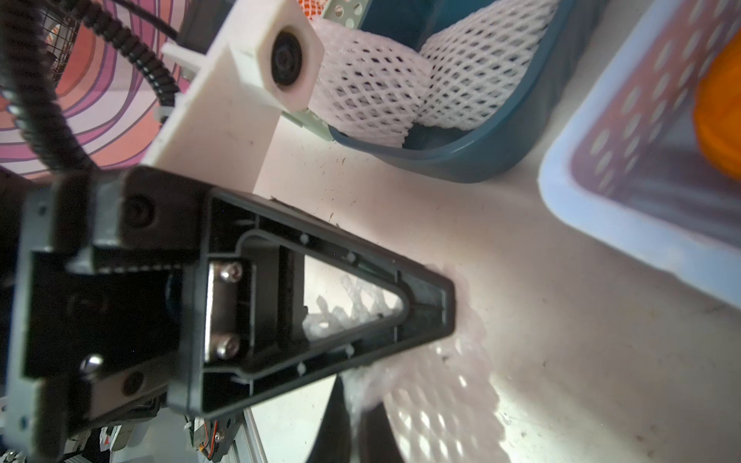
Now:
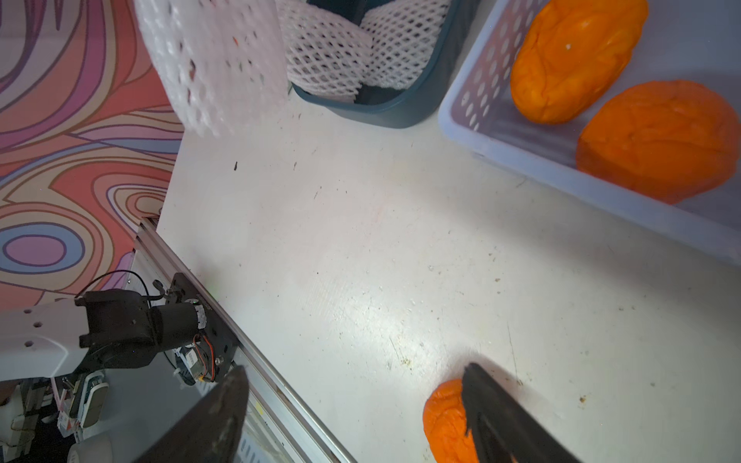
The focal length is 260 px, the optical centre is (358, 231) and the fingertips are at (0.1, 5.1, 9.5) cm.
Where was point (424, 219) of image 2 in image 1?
[498, 326]
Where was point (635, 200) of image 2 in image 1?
out of view
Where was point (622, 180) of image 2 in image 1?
out of view
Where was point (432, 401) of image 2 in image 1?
out of view
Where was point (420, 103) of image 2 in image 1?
[500, 148]
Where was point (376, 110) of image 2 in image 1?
[426, 156]
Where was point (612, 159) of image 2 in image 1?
out of view
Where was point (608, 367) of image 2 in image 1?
out of view
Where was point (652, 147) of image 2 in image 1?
out of view
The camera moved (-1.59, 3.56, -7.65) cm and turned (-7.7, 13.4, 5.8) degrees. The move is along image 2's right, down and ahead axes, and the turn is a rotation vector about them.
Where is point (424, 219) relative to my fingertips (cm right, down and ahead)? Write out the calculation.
Same point in image 1: (498, 326)
Lens distortion: small, but non-square pixels can throw off triangulation
Estimated depth ≈ 25.6 cm
Right of the camera = (x - centre x) * depth / focal length = (424 - 358) * 25.6 / 260 = 6.5 cm
Down from the camera = (y - centre y) * depth / focal length = (219 - 231) * 25.6 / 260 = -1.2 cm
Offset = (right, down, depth) - fingertips = (6.5, -1.2, 25.6) - (0.1, 5.1, 9.5) = (6.4, -6.3, 16.1) cm
Between the fingers? no
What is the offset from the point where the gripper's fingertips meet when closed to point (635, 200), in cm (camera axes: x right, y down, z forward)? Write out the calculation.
Same point in image 1: out of view, so can't triangulate
Estimated depth ≈ 12.1 cm
Right of the camera ≈ 13.0 cm
Down from the camera ≈ -1.3 cm
Offset = (right, down, depth) - fingertips = (13.0, -1.3, 12.1) - (0.1, 5.1, 9.5) = (12.9, -6.4, 2.6) cm
Between the fingers? no
